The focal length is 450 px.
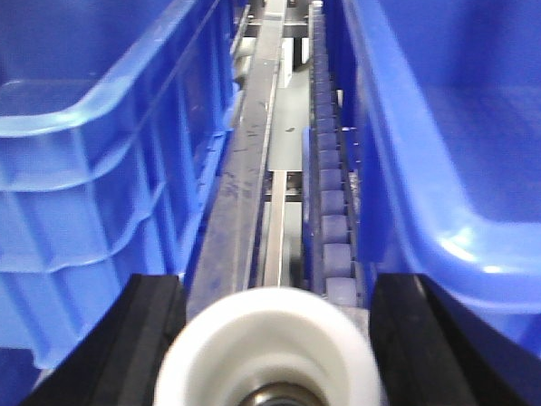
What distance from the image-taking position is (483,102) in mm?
489

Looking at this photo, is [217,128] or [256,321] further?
[217,128]

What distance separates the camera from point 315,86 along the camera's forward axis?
0.608 metres

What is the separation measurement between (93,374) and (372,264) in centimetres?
20.9

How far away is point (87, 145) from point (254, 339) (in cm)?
12.7

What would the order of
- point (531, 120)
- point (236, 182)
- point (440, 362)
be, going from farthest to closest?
point (531, 120) → point (236, 182) → point (440, 362)

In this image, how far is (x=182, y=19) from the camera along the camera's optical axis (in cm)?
30.1

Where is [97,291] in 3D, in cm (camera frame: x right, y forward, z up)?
(-9.0, 23.8, -4.6)

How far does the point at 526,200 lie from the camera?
376 mm

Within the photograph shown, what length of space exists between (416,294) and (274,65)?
0.547 meters

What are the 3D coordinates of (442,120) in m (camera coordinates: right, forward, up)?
(0.182, 0.469, 0.087)

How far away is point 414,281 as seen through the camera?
103mm

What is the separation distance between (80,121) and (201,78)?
0.661 feet

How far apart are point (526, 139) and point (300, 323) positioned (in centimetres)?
43.0

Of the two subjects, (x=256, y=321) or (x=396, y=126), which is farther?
(x=396, y=126)

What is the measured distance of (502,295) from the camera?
0.412 feet

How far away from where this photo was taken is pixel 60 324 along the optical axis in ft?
0.825

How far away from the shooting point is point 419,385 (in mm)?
74

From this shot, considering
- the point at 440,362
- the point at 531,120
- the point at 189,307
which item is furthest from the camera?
the point at 531,120

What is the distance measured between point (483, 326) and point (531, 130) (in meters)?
0.440

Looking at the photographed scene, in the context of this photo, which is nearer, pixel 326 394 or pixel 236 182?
pixel 326 394

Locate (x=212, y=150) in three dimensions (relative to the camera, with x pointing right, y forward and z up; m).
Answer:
(-0.056, 0.430, 0.050)

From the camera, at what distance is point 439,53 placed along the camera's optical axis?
19.75 inches
